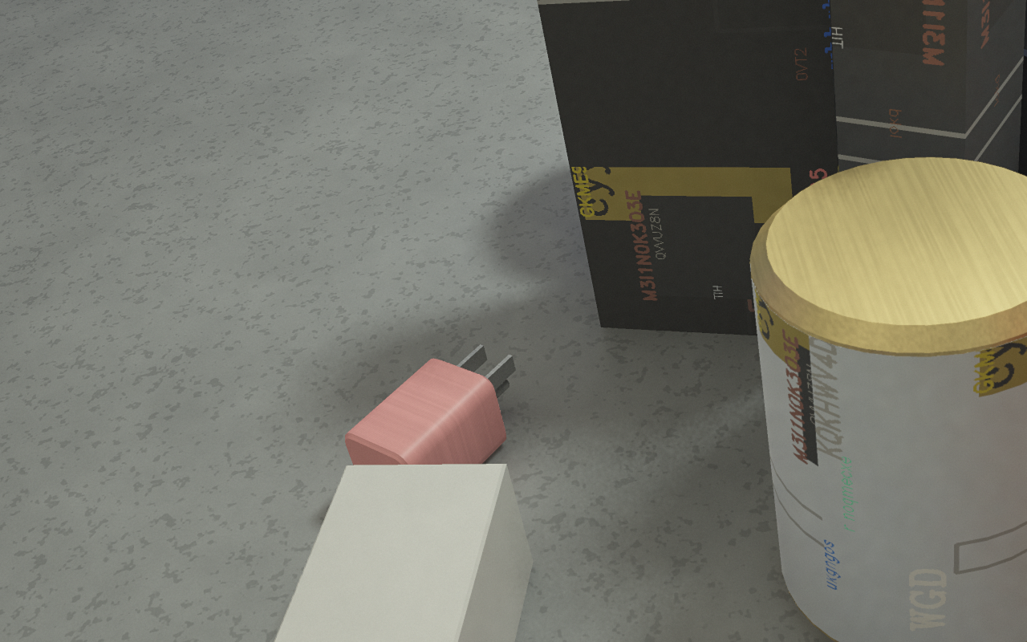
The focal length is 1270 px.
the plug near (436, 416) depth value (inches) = 15.5
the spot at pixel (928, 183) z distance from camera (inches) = 11.7
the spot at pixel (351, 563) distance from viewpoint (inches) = 13.1
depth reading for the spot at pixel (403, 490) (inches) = 13.8
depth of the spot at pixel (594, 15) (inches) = 15.1
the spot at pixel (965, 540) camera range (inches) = 11.3
